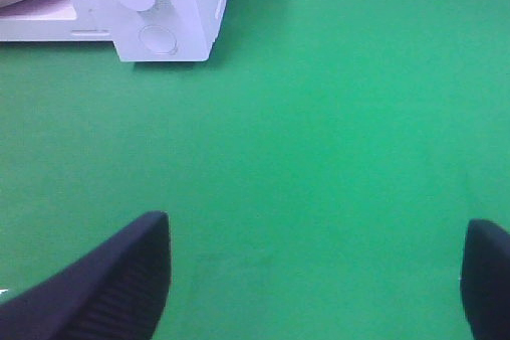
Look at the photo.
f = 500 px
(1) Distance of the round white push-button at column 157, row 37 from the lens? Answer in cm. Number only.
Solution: 49.6
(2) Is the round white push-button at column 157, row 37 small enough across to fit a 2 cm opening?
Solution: no
